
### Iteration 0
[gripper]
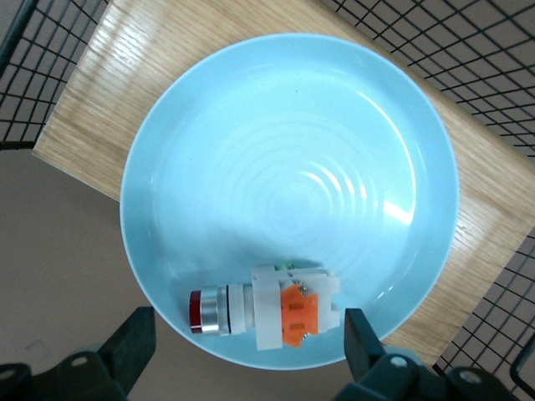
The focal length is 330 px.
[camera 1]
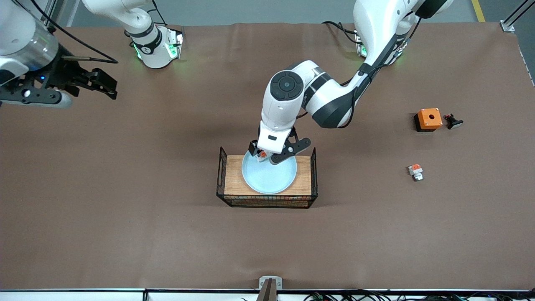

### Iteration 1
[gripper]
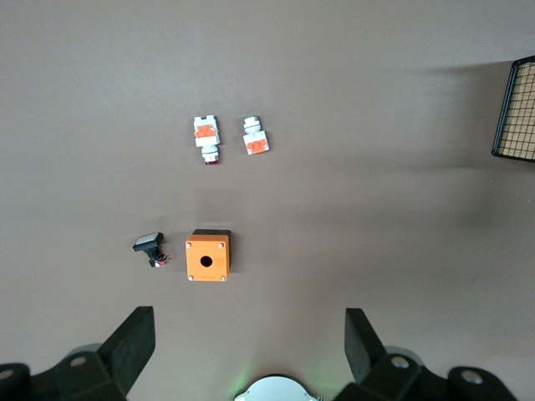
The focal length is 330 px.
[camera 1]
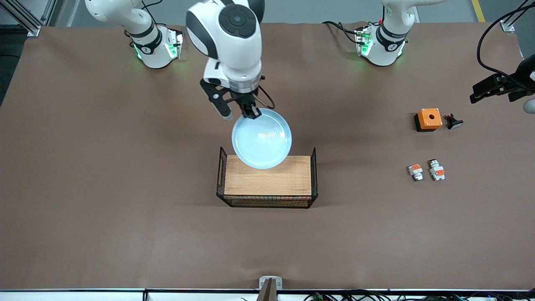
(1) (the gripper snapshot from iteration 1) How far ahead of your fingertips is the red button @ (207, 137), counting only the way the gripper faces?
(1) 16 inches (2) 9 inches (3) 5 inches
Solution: 1
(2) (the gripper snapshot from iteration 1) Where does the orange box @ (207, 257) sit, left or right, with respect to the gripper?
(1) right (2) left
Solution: 2
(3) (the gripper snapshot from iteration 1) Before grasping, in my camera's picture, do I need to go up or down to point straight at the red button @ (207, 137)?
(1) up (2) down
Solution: 1
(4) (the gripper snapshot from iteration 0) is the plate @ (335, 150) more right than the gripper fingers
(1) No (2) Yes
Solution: 2
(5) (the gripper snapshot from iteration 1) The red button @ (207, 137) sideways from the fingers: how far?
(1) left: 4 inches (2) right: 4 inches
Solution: 1
